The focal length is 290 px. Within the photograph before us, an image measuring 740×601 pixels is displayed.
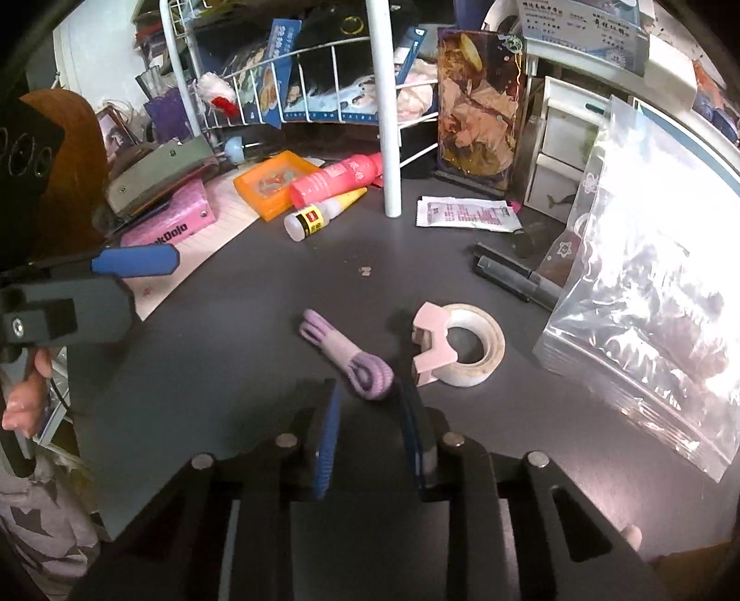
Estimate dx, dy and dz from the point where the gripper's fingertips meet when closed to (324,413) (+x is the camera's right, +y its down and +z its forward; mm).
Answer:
(-16, -2, -38)

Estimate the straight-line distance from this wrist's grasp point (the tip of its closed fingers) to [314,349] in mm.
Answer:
41

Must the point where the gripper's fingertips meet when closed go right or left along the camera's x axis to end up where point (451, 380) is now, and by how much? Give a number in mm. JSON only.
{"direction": "right", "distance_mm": 37}

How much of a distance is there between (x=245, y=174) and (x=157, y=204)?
98 mm

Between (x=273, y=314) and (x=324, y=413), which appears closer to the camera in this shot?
(x=324, y=413)

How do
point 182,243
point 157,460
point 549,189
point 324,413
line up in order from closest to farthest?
point 324,413 < point 157,460 < point 549,189 < point 182,243

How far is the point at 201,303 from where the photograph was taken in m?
0.182

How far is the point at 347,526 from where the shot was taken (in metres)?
0.095

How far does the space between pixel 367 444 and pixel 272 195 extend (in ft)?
0.693

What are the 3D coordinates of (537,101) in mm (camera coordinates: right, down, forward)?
(130, -163, 143)

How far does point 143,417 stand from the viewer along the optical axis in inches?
5.08

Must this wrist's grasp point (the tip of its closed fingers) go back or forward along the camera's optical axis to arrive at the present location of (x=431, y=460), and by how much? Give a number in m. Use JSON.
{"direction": "back", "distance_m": 0.059}

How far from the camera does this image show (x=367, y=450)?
0.116 metres

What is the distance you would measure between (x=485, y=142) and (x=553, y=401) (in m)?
0.213

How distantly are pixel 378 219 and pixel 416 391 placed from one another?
0.153 meters

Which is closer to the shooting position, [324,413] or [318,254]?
[324,413]

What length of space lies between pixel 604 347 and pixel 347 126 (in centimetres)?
35.7

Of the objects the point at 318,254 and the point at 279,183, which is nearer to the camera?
the point at 318,254

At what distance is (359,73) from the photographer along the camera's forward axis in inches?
6.28

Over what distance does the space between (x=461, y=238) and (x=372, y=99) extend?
0.416 ft

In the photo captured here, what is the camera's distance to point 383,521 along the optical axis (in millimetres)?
96

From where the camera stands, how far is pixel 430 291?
6.58 inches

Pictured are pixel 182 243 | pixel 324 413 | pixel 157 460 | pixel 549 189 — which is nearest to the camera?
pixel 324 413

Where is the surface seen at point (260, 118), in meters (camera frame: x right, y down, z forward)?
(-0.113, -0.200, 0.227)

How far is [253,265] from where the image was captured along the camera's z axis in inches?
7.85

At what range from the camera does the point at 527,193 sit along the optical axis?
0.207m

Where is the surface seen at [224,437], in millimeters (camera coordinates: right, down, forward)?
(-75, 65, 123)
